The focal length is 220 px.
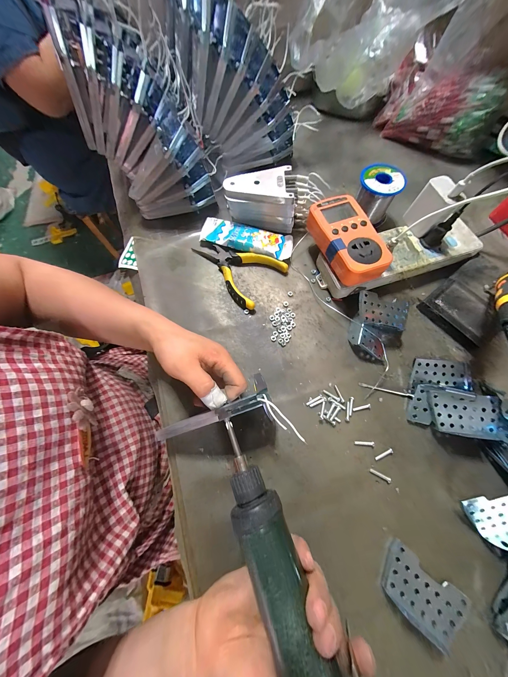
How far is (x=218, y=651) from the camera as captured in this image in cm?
15.4

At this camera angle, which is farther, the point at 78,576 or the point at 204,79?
the point at 204,79

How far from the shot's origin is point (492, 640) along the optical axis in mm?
198

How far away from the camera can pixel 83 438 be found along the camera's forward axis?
0.186 m

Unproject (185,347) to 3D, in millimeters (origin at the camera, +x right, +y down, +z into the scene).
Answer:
(-69, 9, 215)

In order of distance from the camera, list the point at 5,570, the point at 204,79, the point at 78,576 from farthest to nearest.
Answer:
the point at 204,79 > the point at 78,576 > the point at 5,570

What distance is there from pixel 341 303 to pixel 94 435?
0.352 meters

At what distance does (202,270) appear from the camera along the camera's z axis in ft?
1.142

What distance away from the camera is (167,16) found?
363mm

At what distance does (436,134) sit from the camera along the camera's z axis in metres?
0.403

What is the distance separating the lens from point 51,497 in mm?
155

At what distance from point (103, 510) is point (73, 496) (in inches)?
2.62

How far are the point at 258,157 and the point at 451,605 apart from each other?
64.6cm

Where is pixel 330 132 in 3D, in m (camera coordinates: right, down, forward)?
(0.162, -0.434, 0.455)

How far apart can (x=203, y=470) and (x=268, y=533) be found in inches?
4.45

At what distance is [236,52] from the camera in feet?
1.054

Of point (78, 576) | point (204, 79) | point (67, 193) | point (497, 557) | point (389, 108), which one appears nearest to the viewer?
point (78, 576)

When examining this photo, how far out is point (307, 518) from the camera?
0.231 m

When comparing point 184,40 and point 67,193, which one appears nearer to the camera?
point 184,40

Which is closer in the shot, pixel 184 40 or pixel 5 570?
pixel 5 570

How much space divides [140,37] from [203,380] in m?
0.490

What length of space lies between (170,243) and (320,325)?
0.281 meters

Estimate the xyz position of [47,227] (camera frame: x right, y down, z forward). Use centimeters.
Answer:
(-129.2, -69.3, 135.2)
